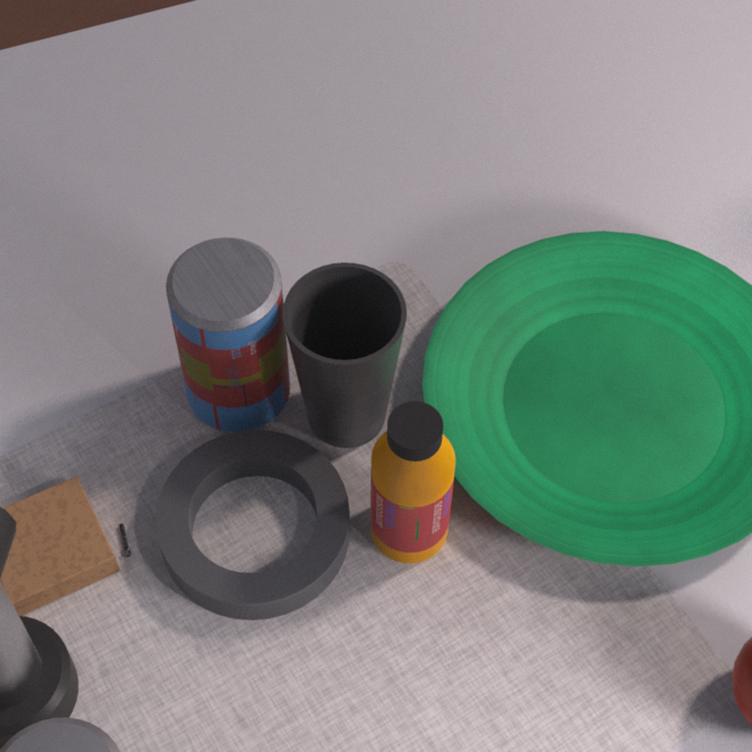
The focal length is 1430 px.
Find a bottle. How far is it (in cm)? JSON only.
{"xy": [411, 484], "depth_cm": 77.4}
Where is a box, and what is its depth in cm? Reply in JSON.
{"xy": [55, 547], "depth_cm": 83.2}
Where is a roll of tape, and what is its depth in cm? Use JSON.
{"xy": [228, 467], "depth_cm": 86.4}
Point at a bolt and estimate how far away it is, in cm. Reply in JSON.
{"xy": [125, 541], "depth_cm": 85.3}
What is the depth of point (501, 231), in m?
0.99
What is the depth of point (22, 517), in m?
0.84
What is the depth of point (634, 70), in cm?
106.8
